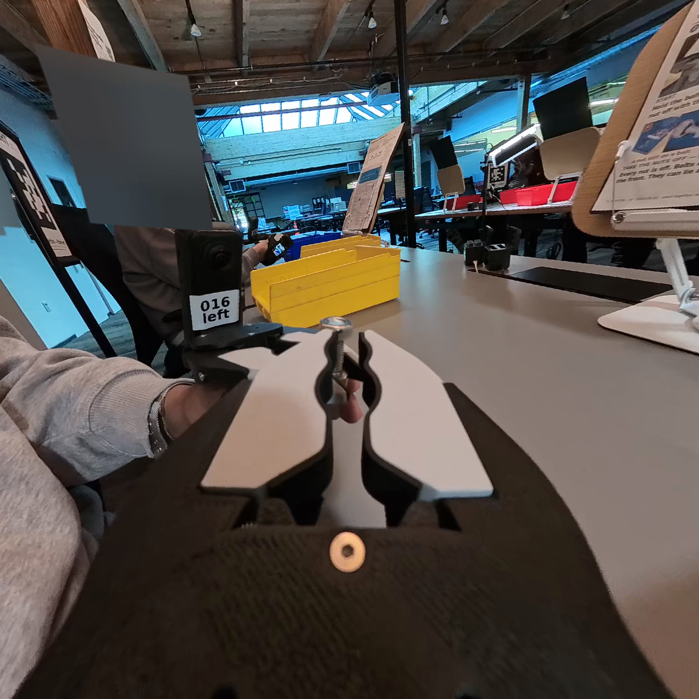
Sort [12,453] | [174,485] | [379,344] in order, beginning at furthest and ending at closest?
1. [12,453]
2. [379,344]
3. [174,485]

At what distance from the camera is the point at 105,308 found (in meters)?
4.216

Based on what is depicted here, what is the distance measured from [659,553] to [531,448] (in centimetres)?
8.7

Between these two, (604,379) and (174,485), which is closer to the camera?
(174,485)

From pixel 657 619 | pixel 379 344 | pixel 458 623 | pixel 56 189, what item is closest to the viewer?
pixel 458 623

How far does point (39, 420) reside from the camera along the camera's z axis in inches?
10.51

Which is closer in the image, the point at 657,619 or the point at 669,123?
the point at 657,619

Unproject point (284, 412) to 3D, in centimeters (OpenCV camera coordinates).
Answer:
(-1.9, 1.8, 8.4)

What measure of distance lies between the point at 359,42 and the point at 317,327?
267.03 inches

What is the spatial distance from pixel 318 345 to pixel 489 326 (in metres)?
0.412

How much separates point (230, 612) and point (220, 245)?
0.738 feet

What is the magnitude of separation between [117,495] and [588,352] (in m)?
0.548

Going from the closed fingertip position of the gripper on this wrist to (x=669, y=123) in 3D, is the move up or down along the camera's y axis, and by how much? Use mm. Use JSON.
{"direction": "up", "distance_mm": 226}

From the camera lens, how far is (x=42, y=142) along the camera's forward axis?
3892 millimetres

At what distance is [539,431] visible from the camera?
256 millimetres

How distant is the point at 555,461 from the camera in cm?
22.7

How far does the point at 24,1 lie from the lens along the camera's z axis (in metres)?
3.025

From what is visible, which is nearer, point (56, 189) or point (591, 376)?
point (591, 376)

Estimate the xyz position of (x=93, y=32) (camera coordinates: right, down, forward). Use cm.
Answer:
(-118.3, -146.7, 135.6)

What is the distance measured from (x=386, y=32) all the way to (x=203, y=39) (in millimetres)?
2869

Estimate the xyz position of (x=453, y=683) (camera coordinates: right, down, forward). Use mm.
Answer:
(14, 43, 38)

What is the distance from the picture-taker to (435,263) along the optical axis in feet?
2.960

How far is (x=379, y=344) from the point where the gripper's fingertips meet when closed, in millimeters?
31

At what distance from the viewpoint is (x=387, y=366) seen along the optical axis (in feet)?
0.341

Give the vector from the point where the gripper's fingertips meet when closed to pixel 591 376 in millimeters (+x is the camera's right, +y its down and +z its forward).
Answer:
(255, 35, 164)

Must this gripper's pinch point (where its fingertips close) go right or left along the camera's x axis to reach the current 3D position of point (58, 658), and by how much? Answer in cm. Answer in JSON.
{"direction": "left", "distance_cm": 4.1}

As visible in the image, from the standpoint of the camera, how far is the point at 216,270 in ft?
0.742
